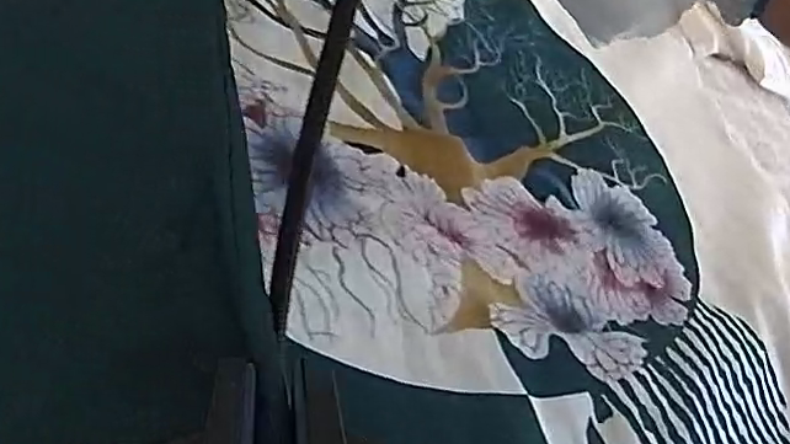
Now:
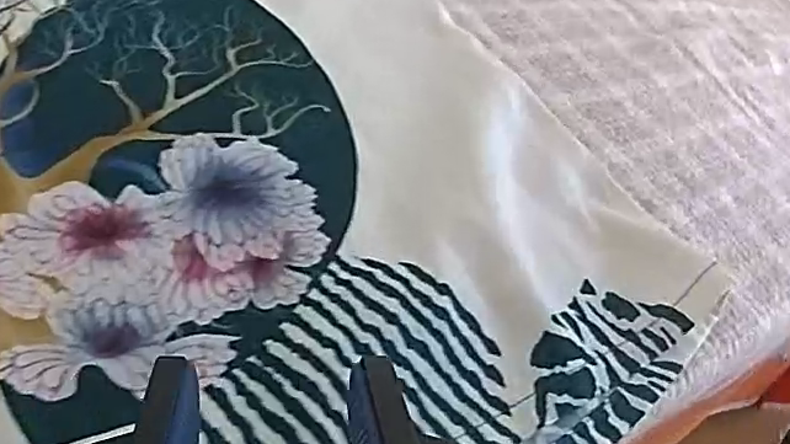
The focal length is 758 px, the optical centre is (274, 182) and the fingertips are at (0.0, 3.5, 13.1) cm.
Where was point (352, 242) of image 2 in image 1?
[704, 291]
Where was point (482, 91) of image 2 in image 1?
[762, 199]
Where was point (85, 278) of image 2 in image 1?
[539, 262]
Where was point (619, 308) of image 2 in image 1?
out of view
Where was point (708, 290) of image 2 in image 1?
out of view
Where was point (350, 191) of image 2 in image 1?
[691, 251]
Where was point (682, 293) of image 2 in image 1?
out of view
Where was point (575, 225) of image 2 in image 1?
out of view
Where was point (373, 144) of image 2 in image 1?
[698, 219]
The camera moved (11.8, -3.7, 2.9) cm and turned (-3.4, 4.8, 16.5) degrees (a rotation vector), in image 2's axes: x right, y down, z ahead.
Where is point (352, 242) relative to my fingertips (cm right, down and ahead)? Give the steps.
Match in image 1: (704, 291)
Lens distortion: too large to triangulate
Estimated depth ≈ 23.3 cm
Right of the camera = (x − centre x) × depth ÷ focal length = (352 − 274) × 23.3 ÷ 758 = 2.4 cm
Down from the camera = (y − centre y) × depth ÷ focal length = (242 − 182) × 23.3 ÷ 758 = 1.8 cm
From the fingertips = (right, down, depth) − fingertips = (2.4, 1.8, 23.3) − (0.0, 3.5, 13.1) = (2.4, -1.7, 10.2) cm
Between the fingers? no
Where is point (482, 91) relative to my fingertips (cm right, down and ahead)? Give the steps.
Match in image 1: (762, 199)
Lens distortion: too large to triangulate
Estimated depth ≈ 31.3 cm
Right of the camera ≈ 8.9 cm
Down from the camera ≈ -3.9 cm
From the fingertips = (right, down, depth) − fingertips = (8.9, -3.9, 31.3) − (0.0, 3.5, 13.1) = (8.9, -7.4, 18.2) cm
Between the fingers? no
